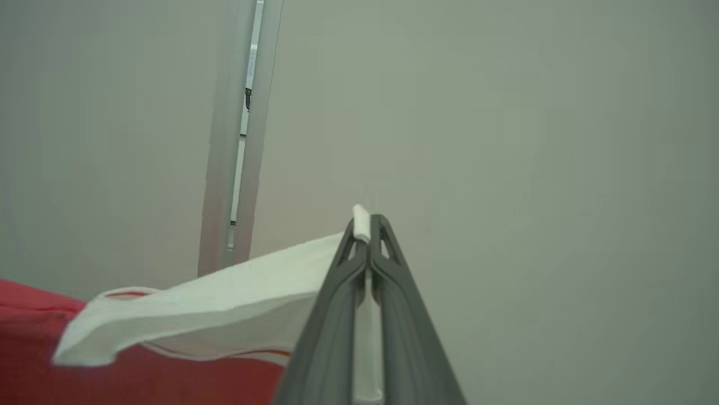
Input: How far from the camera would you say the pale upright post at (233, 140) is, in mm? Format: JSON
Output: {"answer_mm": 377}
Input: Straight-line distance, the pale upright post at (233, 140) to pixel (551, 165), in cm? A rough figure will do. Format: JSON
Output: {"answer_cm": 43}
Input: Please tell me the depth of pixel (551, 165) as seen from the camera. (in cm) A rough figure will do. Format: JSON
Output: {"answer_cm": 37}
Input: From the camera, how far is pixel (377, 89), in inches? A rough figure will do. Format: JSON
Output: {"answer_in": 15}
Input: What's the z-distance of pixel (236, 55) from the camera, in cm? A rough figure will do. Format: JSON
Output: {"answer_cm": 36}
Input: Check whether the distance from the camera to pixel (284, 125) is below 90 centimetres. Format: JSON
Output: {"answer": true}
